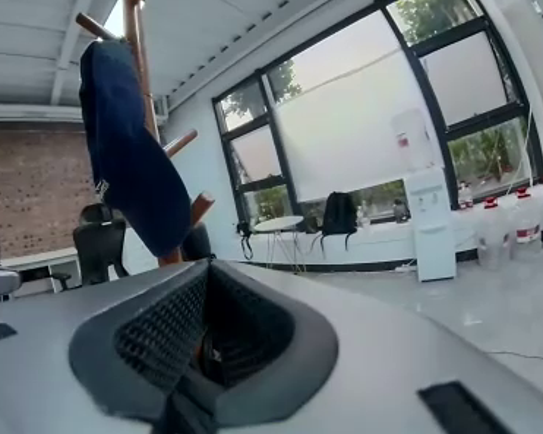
1. Do you think the point at column 249, row 259 or the point at column 385, row 237 is closer to the camera?
A) the point at column 249, row 259 B) the point at column 385, row 237
B
2. the depth at the cap at column 130, row 151?
A) 0.09 m B) 0.17 m
B
3. What's the depth to the point at column 332, row 12?
A) 1.72 m B) 0.88 m
A
4. Say the depth of the point at column 286, row 73.
A) 1.23 m B) 2.39 m
B
5. Let me know the depth of the point at column 309, row 38.
A) 2.09 m B) 3.48 m
A
